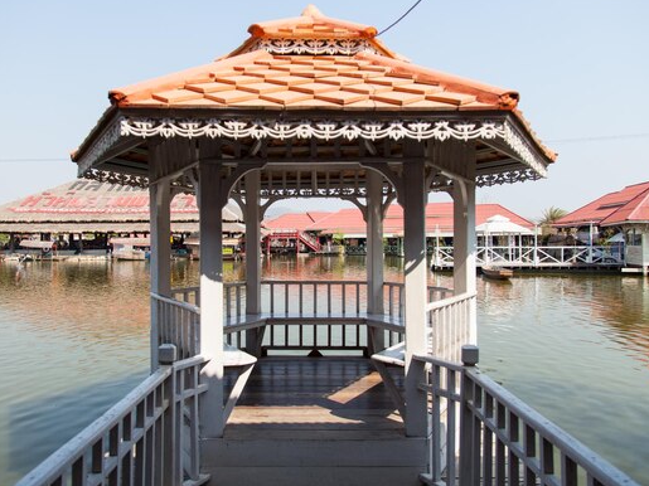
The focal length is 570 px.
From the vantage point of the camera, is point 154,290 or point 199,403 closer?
point 199,403

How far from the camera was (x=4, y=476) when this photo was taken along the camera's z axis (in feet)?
19.8

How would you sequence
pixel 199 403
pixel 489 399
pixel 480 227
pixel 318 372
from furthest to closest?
pixel 480 227 → pixel 318 372 → pixel 199 403 → pixel 489 399

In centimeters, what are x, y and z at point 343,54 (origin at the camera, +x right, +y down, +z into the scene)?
(18, -184, 561)

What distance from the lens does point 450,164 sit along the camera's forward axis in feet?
17.6

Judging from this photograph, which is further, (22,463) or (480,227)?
(480,227)

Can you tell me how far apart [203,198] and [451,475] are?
107 inches

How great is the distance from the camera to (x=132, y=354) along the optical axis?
1161cm

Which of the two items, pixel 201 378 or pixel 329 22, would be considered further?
pixel 329 22

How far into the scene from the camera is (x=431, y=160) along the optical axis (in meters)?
4.78

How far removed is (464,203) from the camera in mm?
5975

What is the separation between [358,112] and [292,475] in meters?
2.77

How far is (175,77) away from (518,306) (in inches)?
655

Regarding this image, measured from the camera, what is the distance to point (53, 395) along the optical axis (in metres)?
8.79

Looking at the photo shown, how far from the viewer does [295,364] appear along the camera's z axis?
7336 millimetres

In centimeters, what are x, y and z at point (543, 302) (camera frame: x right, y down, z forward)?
(755, 206, 1995)

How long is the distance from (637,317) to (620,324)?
54.5 inches

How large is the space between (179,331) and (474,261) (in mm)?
3061

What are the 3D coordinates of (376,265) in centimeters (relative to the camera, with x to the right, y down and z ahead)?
(70, 30, 776)

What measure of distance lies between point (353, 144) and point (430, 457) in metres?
3.12

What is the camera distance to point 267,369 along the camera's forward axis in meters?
7.09

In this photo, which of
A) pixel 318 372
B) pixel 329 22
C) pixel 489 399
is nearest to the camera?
pixel 489 399

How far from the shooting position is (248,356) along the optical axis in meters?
4.96
